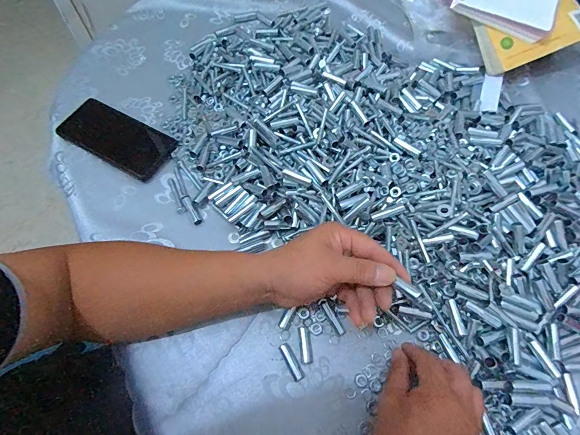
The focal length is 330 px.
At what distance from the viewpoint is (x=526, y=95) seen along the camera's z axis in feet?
1.798

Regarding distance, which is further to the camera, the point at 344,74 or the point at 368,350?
the point at 344,74

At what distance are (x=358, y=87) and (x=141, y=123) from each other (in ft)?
1.056

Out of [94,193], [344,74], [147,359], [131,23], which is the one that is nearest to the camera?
[147,359]

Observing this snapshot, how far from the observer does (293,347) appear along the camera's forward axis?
37.2 centimetres

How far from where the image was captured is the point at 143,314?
1.077 ft

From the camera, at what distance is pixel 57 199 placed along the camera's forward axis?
1230mm

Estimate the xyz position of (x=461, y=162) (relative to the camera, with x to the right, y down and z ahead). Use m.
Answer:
(0.217, -0.069, 0.423)

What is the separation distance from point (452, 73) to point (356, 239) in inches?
15.45

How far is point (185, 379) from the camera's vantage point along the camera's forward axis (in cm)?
35.5

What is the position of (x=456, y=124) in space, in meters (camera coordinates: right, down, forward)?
(0.223, -0.125, 0.450)

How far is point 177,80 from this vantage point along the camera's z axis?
0.532 metres

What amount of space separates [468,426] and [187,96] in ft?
1.735

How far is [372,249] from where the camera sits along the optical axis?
32.4 cm

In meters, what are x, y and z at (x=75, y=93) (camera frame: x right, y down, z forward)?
(-0.339, -0.196, 0.528)

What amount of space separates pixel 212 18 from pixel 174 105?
0.685 ft

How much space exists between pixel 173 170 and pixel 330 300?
272mm

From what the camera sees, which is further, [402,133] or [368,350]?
[402,133]

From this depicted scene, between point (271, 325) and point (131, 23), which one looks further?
point (131, 23)

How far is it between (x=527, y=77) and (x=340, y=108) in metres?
0.345

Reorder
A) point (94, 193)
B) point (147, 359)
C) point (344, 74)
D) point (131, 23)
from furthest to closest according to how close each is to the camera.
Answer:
point (131, 23), point (344, 74), point (94, 193), point (147, 359)

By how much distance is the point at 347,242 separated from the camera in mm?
321

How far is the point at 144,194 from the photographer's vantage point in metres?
0.450
